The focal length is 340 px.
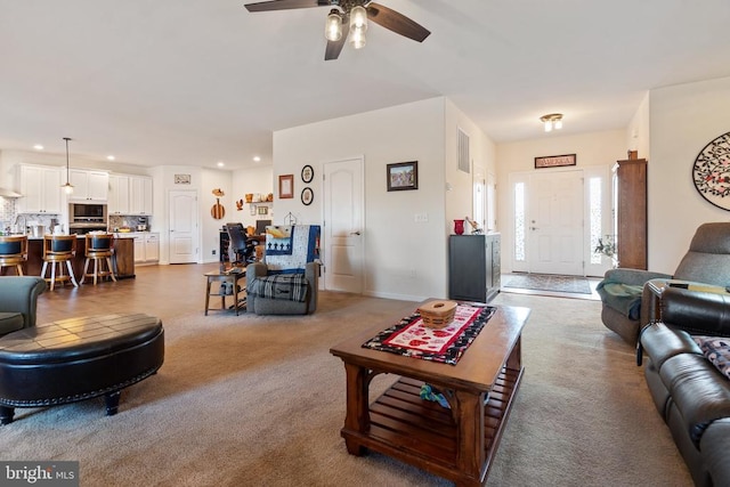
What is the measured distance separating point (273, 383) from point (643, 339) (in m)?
2.23

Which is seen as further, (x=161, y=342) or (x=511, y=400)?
(x=161, y=342)

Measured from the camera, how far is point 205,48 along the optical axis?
305cm

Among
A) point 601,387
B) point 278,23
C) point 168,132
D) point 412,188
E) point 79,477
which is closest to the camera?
point 79,477

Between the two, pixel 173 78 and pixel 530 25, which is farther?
pixel 173 78

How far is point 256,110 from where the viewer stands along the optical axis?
4.73 meters

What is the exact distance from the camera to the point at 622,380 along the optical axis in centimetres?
220

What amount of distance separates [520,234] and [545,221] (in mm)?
515

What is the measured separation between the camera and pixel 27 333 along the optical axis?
1.96m

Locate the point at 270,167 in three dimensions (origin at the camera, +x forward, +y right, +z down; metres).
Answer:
(9.19, -2.54, -2.06)

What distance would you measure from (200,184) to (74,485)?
9019mm

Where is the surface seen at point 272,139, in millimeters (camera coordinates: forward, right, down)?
(6387, -1741, -1944)

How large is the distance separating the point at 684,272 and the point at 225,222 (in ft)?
32.2

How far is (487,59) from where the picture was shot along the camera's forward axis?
331 centimetres

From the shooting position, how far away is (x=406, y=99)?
14.4 feet

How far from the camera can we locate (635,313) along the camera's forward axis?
2.69 metres

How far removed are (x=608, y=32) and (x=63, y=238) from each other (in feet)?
25.3

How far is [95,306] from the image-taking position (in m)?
4.33

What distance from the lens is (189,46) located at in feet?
9.87

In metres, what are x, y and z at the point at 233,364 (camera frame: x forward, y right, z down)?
(2.50, -0.97, 0.89)

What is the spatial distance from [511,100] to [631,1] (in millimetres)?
2010

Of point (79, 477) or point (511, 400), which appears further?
point (511, 400)

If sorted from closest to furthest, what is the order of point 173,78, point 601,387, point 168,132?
point 601,387 → point 173,78 → point 168,132
